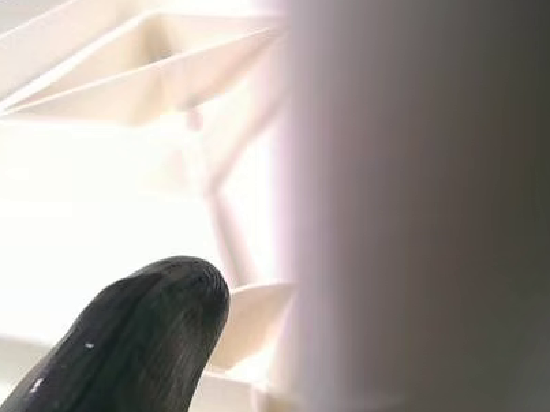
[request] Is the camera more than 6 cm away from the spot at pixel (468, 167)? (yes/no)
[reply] yes
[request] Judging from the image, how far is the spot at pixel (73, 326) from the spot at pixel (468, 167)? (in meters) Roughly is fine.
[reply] 0.06 m or so.
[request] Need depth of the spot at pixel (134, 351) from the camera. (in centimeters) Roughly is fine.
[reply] The spot at pixel (134, 351) sits about 7 cm away.
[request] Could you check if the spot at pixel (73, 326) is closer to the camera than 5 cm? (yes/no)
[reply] no
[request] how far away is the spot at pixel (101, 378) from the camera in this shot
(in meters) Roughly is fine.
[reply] The spot at pixel (101, 378) sits about 0.06 m away.
